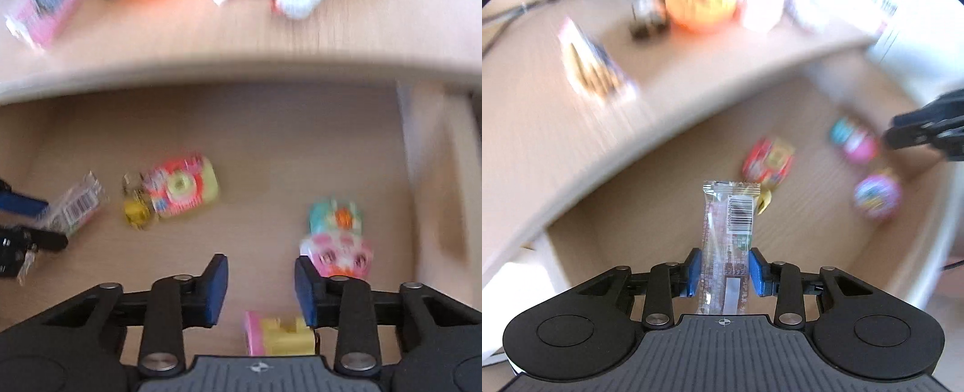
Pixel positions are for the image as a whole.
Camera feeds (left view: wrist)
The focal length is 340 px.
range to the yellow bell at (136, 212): 27 cm.
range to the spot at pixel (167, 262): 27 cm.
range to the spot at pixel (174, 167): 28 cm.
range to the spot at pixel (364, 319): 7 cm.
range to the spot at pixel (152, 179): 28 cm.
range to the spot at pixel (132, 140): 30 cm.
